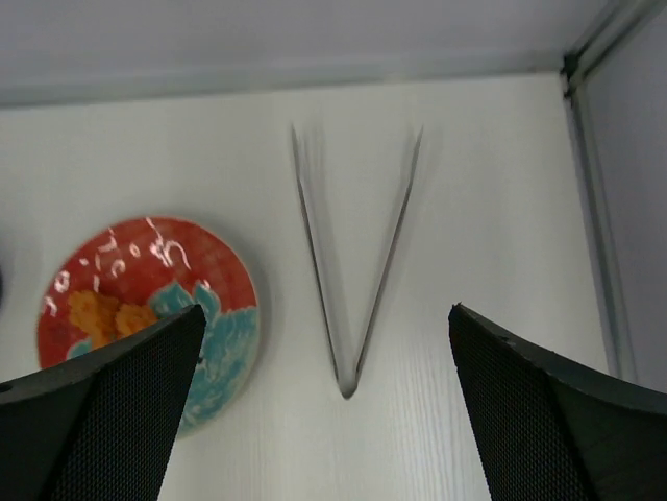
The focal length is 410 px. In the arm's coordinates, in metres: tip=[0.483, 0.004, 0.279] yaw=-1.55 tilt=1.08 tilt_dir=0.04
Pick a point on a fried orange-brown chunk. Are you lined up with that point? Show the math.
Fried orange-brown chunk: pixel (132, 317)
Spot straight below the gripper: (334, 329)
Gap right in the image ≈ -0.184 m
Gap up in the image ≈ 0.008 m
Image right, in the arm's axes = (cos(yaw), sin(yaw)) = (cos(-1.55), sin(-1.55)) = (0.021, -1.000)
Image up, in the arm's axes = (-sin(yaw), cos(yaw)) = (1.000, 0.021)
Move = gap right × image right + gap up × image up = -0.184 × (0.021, -1.000) + 0.008 × (1.000, 0.021) = (0.004, 0.184) m
Target = tip + move = (0.483, 0.004) + (0.004, 0.184) = (0.487, 0.188) m
Distance to move = √(0.004² + 0.184²) = 0.184 m
Lined up (within 0.02 m)? 0.184 ≥ 0.02, so no
